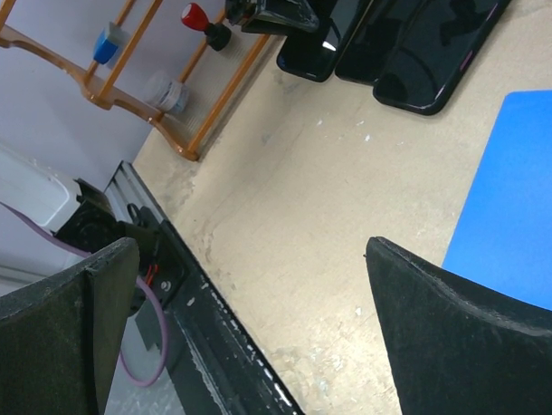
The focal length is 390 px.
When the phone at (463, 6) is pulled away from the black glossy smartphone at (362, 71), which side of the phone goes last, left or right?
Left
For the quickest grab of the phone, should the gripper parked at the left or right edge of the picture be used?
Right
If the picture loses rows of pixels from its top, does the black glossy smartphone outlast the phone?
Yes
